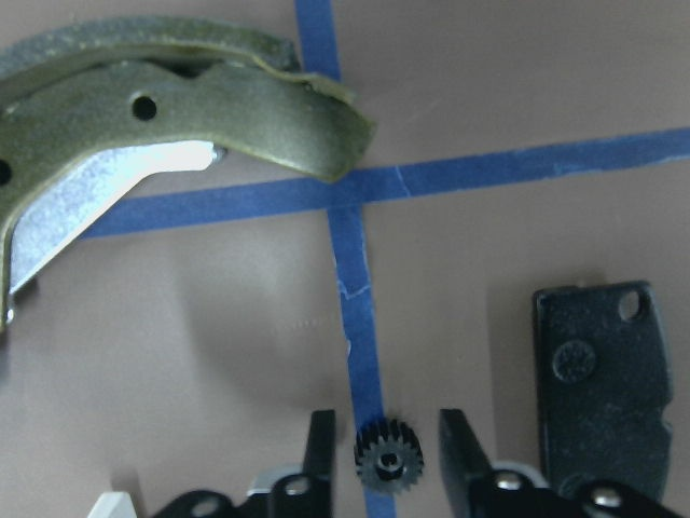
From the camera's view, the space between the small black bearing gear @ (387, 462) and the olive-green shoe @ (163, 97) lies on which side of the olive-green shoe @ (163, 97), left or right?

right

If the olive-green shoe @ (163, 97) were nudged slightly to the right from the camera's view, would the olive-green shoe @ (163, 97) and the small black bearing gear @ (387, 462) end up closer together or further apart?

closer together

